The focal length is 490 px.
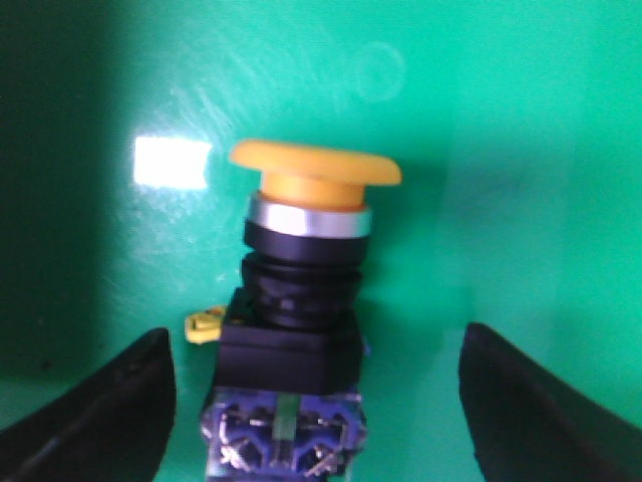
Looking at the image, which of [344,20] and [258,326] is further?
[344,20]

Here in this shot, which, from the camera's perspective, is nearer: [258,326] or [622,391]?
[258,326]

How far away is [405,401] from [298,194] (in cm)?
7.7

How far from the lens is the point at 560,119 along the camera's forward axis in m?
0.142

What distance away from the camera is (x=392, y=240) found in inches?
5.51

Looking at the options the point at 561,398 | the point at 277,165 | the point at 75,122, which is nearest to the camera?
the point at 561,398

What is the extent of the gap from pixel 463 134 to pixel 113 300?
10.7 centimetres

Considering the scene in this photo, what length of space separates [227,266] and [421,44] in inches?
3.19

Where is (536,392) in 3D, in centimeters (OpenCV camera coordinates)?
(3.5, 2.6, 7.9)

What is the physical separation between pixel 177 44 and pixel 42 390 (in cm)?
9.9

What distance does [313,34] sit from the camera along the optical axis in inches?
5.25

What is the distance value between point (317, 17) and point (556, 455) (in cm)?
11.4

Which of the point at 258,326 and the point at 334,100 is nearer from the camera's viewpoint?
the point at 258,326

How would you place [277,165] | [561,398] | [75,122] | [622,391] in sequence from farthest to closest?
[622,391], [75,122], [277,165], [561,398]

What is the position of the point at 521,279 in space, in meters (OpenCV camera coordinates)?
(0.059, 0.015, 0.144)

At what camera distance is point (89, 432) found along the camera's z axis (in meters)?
0.077

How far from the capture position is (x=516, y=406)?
0.265 feet

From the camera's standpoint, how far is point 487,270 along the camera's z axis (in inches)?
5.65

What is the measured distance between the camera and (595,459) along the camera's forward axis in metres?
0.061

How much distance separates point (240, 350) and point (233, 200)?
0.045 meters

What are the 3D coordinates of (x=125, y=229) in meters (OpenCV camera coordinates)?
(-0.051, 0.000, 0.133)

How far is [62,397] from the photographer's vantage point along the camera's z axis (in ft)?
0.283

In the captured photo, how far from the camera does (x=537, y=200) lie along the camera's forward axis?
143mm
